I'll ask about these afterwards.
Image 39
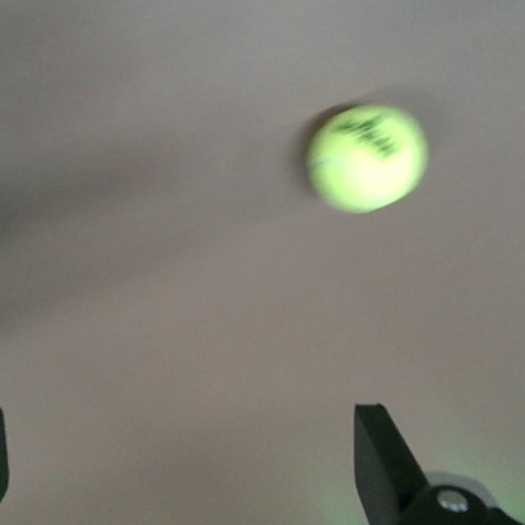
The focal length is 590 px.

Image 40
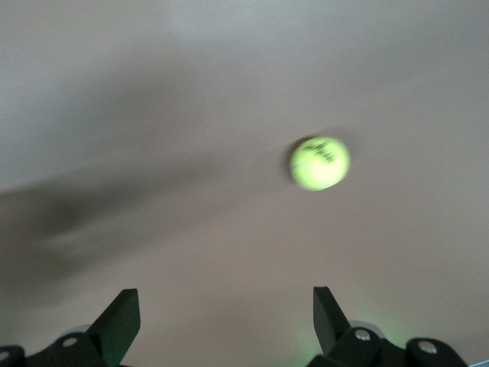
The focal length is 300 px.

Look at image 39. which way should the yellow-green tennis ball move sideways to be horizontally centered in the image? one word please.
Left.
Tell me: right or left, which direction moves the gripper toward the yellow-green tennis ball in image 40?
Right.
